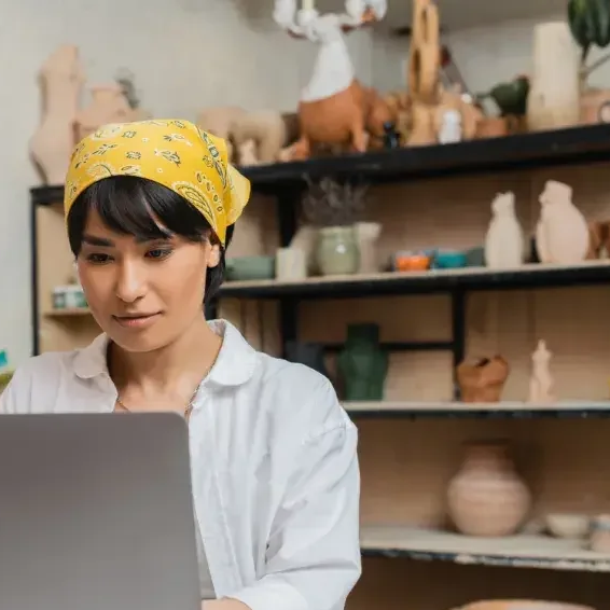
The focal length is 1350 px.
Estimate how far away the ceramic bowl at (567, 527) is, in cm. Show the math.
Endpoints: (544, 524), (590, 524)
Real span ≈ 12.8 cm
Span in pixels = 590 - 544 = 46 px
Distance = focal length * real span / span in pixels = 1350 * 12.8 / 46 = 375.7 cm
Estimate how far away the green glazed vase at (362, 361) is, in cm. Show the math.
Endpoints: (362, 322), (362, 400)
Real span ≈ 23.9 cm
Span in pixels = 400 - 322 = 78 px
Distance = focal length * real span / span in pixels = 1350 * 23.9 / 78 = 413.7 cm
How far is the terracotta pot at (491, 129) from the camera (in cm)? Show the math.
Endpoints: (475, 128), (508, 125)
Real span ≈ 9.6 cm
Span in pixels = sqrt((508 - 475)^2 + (128 - 125)^2) = 33 px
Distance = focal length * real span / span in pixels = 1350 * 9.6 / 33 = 392.7 cm
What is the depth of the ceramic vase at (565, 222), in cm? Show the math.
Endpoints: (562, 182), (562, 264)
Real span ≈ 22.0 cm
Span in pixels = 264 - 182 = 82 px
Distance = focal length * real span / span in pixels = 1350 * 22.0 / 82 = 362.2 cm
